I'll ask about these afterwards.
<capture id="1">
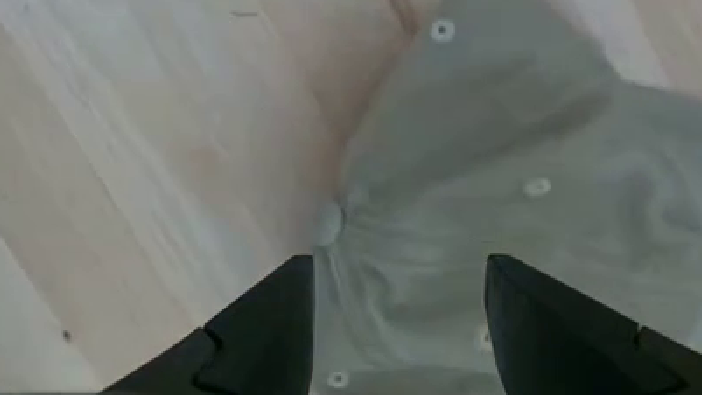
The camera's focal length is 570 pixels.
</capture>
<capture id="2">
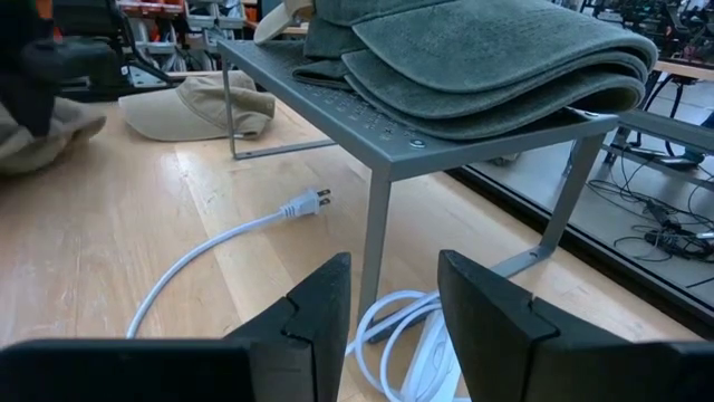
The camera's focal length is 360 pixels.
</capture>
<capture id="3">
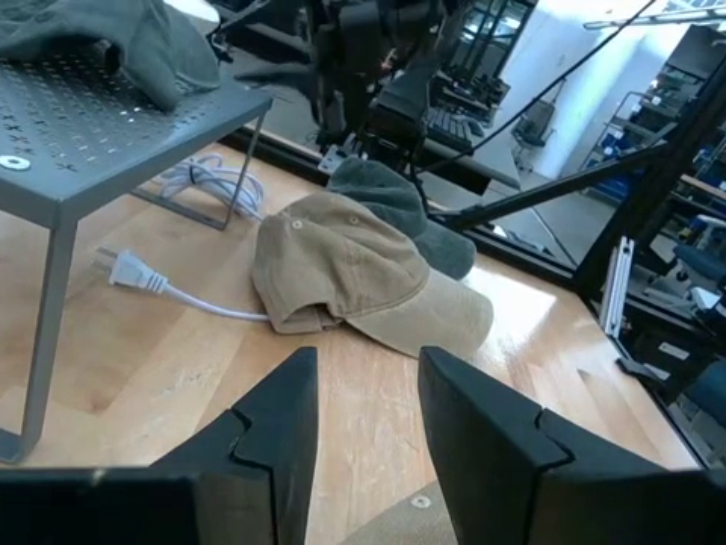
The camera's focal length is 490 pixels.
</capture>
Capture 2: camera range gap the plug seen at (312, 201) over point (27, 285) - 0.102 meters
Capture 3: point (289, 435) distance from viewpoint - 0.066 meters
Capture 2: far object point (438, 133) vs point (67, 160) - point (67, 160)
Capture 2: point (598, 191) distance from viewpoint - 2.342 meters
